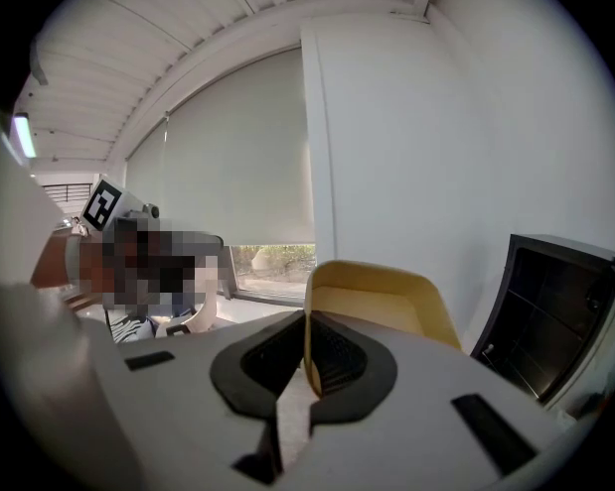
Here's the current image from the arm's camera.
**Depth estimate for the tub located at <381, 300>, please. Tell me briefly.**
It's roughly 160mm from the lens.

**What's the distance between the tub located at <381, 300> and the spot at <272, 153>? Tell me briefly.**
Best guess: 1039mm.

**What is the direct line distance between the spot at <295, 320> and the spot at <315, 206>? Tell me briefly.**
It comes to 647mm.

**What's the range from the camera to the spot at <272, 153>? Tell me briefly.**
884mm from the camera.

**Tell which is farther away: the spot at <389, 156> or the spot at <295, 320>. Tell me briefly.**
The spot at <389, 156> is further.

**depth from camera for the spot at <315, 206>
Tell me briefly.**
I'd say 698mm.

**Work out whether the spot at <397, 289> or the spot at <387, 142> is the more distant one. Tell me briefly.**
The spot at <387, 142> is further away.

